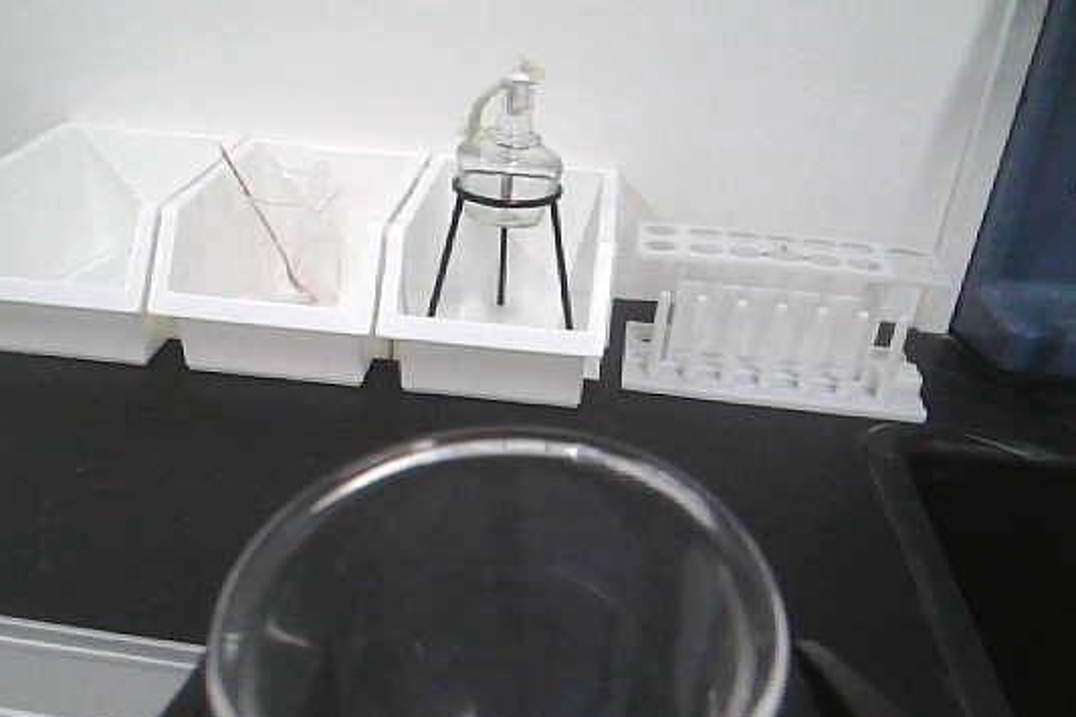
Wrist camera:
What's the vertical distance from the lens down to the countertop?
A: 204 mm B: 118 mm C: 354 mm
C
